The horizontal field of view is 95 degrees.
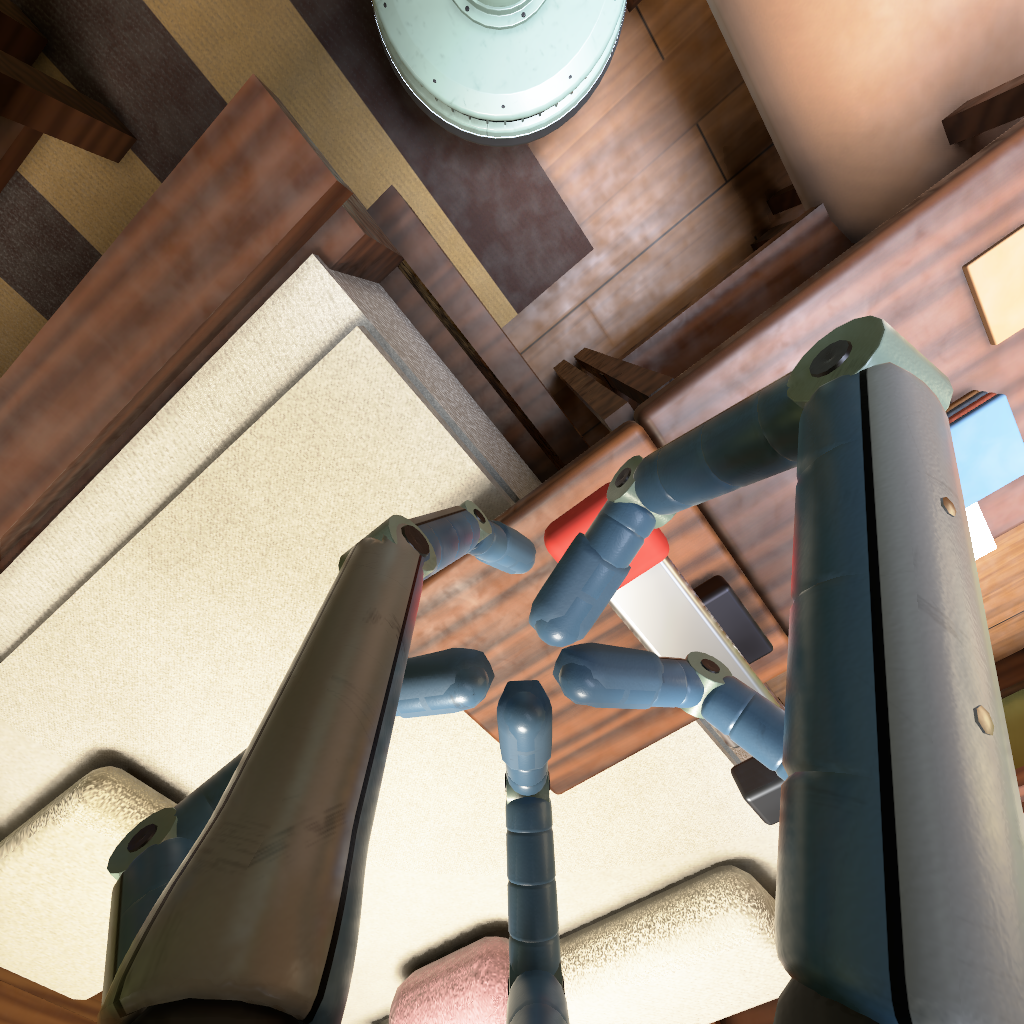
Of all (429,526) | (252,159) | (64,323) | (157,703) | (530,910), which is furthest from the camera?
(157,703)

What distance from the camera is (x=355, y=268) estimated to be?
688mm

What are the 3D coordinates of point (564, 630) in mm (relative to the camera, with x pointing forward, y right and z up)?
(106, 12, -27)

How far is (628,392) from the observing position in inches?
28.64

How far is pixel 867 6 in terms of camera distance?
0.616 metres

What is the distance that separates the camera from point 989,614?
1557mm

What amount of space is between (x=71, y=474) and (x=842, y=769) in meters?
0.936

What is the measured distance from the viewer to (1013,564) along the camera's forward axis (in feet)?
4.873

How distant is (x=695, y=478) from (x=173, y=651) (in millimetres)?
952

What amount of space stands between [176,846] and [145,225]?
0.698 meters

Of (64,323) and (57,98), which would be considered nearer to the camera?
(64,323)

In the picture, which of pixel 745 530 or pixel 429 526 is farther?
pixel 745 530

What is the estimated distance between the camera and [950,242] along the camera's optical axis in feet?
1.586

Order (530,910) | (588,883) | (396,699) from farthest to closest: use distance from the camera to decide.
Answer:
(588,883), (530,910), (396,699)

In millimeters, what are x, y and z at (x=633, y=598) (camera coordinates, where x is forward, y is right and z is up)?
(365, 95, -68)

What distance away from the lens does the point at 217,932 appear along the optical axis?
33 millimetres

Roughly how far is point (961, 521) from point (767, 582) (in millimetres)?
668

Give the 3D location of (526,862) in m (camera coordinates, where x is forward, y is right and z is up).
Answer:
(0.130, 0.004, -0.097)

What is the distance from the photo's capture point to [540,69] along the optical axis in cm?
79.7

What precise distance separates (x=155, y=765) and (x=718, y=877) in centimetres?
114.9

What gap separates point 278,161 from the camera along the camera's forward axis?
52.1 cm

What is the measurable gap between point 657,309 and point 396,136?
71.6cm

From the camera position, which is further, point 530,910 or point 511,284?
point 511,284
